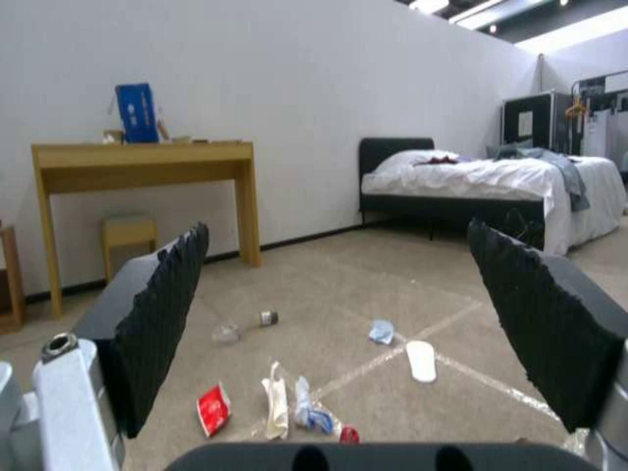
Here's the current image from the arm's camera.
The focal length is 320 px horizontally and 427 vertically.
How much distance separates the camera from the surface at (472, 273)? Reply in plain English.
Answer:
2.11 m or so.
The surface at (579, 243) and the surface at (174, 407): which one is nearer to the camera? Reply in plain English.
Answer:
Closer: the surface at (174, 407)
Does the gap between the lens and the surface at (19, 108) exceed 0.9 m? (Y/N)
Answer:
Y
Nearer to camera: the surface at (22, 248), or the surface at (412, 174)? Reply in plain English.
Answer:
Should be the surface at (22, 248).
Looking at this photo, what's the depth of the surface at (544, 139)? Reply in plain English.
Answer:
Close to 5.00 m.
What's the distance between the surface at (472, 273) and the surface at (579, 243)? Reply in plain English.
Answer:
About 1.09 m, straight-line.
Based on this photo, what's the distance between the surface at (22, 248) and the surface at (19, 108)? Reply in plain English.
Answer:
I get 0.69 m.
